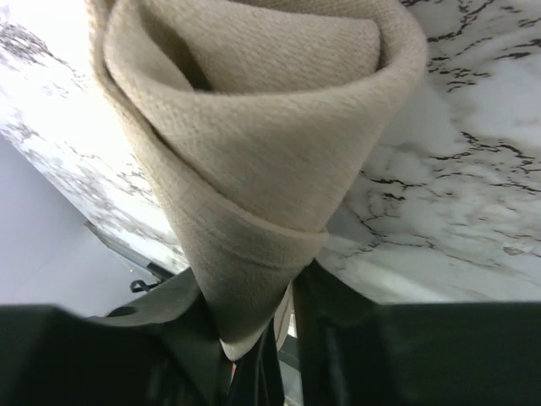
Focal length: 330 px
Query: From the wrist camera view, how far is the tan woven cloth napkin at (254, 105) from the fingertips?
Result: About 0.099 m from the tan woven cloth napkin at (254, 105).
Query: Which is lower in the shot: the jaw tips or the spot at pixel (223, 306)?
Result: The spot at pixel (223, 306) is lower in the shot.
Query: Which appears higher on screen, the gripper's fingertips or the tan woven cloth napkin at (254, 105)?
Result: The tan woven cloth napkin at (254, 105) is higher in the image.
